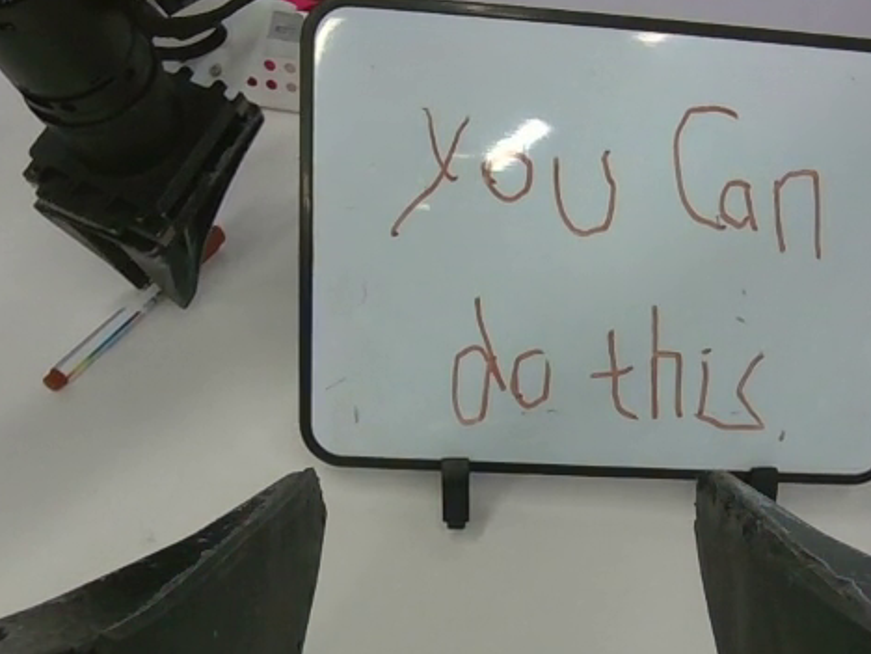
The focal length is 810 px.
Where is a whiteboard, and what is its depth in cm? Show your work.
Pixel: (620, 198)
Edges: (613, 471), (634, 19)
Span in the image = √((634 - 613)² + (471 - 19)²) = 452 px
Physical span ≈ 20.7 cm
Distance = focal length · physical span / span in the image = 810 · 20.7 / 452 = 37.1 cm
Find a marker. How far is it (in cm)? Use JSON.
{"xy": [127, 317], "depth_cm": 45.0}
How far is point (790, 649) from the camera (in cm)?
9.7
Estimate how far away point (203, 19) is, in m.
0.372
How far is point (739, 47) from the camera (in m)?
0.353
